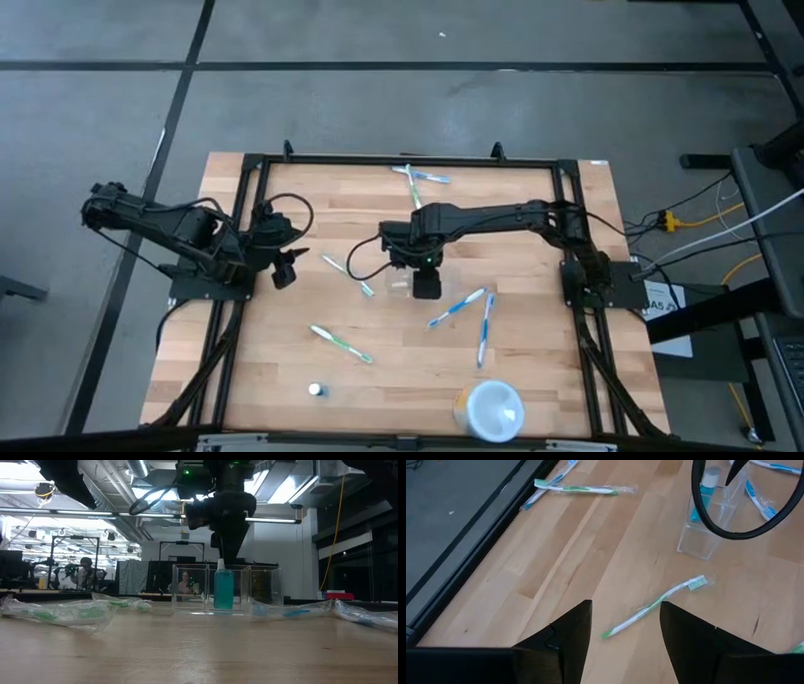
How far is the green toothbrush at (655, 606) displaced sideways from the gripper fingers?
Right by 6.4 centimeters.
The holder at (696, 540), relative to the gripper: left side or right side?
Right.
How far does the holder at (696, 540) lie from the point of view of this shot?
35.3 centimeters.
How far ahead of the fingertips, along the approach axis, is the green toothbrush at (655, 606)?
17.9 centimeters.
